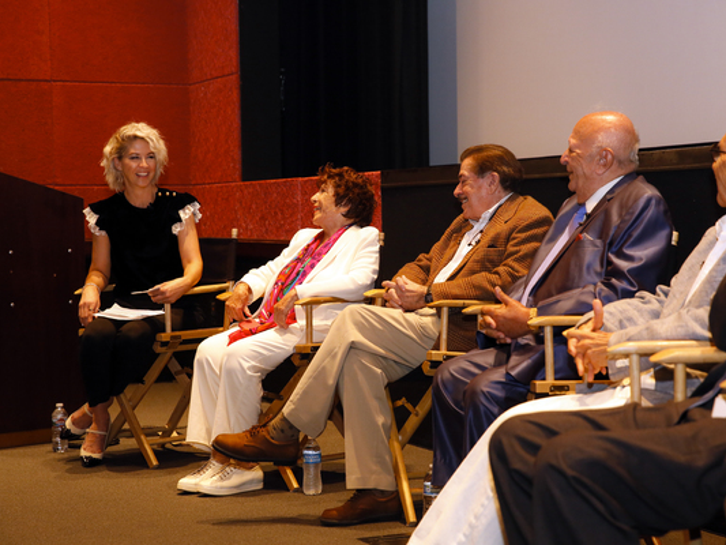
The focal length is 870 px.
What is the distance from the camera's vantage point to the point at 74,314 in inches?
188

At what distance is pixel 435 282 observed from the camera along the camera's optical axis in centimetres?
344

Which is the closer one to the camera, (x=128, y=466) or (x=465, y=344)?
(x=465, y=344)

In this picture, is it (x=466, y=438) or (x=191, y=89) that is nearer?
(x=466, y=438)

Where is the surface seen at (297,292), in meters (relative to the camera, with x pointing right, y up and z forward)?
(-0.28, -0.08, 3.71)

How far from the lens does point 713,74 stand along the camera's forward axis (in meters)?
4.31

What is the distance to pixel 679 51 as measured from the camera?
177 inches

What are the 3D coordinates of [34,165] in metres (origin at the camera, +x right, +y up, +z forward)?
(-2.42, 0.79, 6.47)

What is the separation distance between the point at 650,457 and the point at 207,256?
127 inches

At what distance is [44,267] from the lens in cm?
461

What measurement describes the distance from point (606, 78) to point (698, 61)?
59 cm

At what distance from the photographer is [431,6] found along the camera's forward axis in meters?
6.07

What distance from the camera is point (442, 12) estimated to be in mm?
5998

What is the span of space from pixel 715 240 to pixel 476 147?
1296 millimetres

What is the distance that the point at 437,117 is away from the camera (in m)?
6.06

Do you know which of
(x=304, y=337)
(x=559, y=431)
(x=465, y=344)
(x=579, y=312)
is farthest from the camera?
(x=304, y=337)

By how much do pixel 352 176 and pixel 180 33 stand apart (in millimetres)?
3507

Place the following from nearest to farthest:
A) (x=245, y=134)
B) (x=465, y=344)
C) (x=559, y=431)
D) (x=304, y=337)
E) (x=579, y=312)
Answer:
(x=559, y=431) < (x=579, y=312) < (x=465, y=344) < (x=304, y=337) < (x=245, y=134)

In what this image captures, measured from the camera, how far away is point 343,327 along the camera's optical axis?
10.6 ft

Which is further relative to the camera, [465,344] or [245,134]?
[245,134]

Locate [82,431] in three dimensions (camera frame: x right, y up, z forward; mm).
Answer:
(-1433, -811, 4478)

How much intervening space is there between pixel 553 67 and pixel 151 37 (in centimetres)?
323

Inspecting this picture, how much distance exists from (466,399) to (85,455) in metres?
2.15
